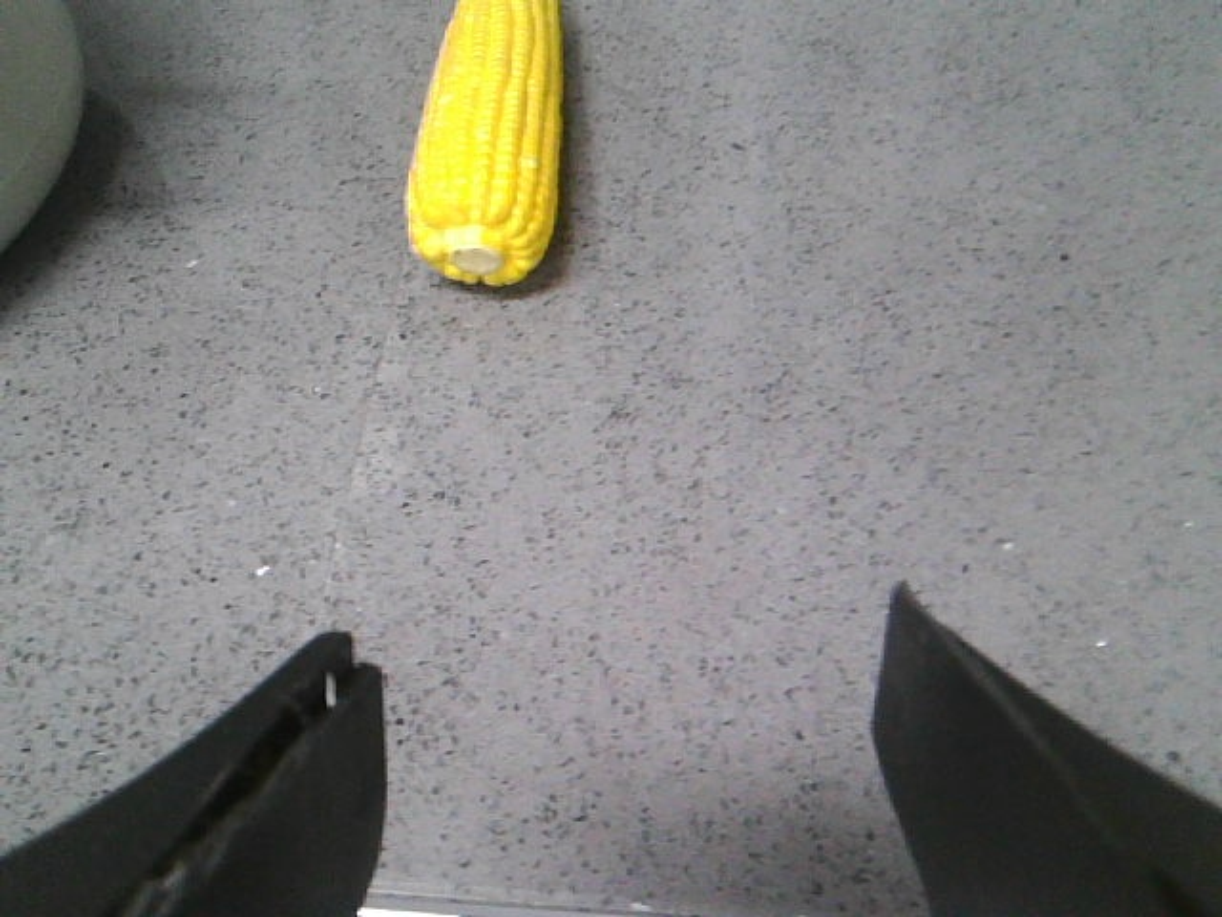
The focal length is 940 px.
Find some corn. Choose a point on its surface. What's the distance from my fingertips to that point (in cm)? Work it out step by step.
Where the fingertips would meet: pixel (629, 694), depth ≈ 11.7 cm
Corn: pixel (491, 134), depth ≈ 31.8 cm
Ahead = object depth - fingertip depth = 31.8 - 11.7 = 20.1 cm
Right of the fingertips ≈ -4.1 cm
Down from the fingertips ≈ -13.4 cm
Distance = √(ahead² + right² + down²) = √(20.1² + (-4.1)² + (-13.4)²) = 24.5 cm
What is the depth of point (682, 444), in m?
0.30
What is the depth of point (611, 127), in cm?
38.5
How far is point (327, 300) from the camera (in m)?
0.34
